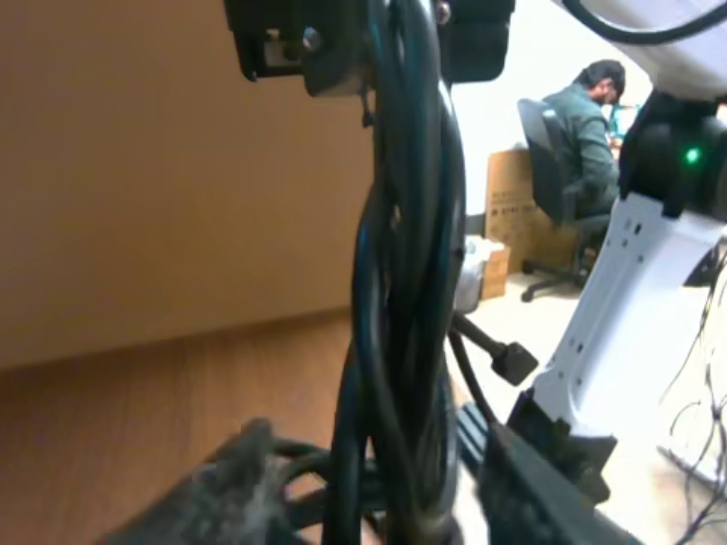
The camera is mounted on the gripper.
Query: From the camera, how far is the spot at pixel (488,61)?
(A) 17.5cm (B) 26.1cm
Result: (A) 17.5cm
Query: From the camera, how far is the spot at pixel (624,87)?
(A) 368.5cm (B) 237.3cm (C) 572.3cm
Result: (B) 237.3cm
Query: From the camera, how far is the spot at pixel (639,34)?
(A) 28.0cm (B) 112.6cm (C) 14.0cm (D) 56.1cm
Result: (A) 28.0cm
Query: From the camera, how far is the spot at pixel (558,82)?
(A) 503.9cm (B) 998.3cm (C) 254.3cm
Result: (C) 254.3cm
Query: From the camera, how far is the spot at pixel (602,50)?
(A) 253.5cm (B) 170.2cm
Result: (A) 253.5cm
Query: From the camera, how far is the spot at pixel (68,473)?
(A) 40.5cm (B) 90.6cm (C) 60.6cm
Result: (C) 60.6cm
